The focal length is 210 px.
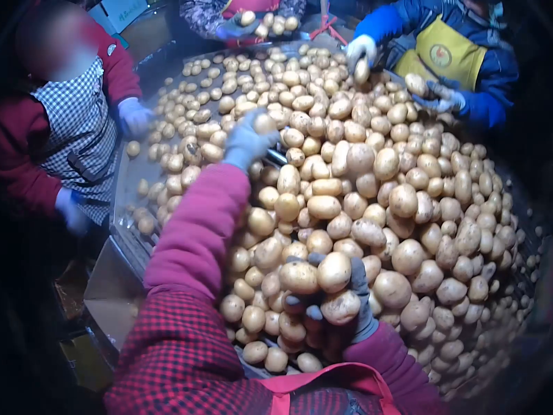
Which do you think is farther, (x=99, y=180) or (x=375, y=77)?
(x=99, y=180)

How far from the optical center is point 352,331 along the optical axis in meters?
0.286

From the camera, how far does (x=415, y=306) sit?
270 millimetres

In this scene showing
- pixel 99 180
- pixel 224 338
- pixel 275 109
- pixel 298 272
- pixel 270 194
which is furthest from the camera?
pixel 99 180

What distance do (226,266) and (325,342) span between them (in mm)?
251

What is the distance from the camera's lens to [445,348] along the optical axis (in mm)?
261

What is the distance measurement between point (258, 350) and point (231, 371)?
19.6cm

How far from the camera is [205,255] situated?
27.2 centimetres

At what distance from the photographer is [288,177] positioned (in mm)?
432

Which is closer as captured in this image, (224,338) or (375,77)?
(224,338)

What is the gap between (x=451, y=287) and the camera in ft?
0.863

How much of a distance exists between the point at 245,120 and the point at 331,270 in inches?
12.50

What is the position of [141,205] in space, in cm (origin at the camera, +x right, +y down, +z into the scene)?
(-38.8, -0.7, 51.9)

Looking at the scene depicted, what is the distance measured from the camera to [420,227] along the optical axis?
13.41 inches

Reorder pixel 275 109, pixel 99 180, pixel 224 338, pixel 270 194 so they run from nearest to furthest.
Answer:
pixel 224 338 < pixel 270 194 < pixel 275 109 < pixel 99 180

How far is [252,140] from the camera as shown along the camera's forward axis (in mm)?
381

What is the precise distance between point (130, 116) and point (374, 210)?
28.64 inches

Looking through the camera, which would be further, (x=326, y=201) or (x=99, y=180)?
(x=99, y=180)

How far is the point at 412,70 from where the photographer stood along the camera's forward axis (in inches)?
21.55

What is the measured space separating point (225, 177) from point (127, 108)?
20.84 inches

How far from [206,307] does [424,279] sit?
13.78 inches

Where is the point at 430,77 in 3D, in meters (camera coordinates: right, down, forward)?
(0.534, -0.461, 0.488)

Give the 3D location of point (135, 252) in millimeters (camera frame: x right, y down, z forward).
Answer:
(-362, 112, 447)
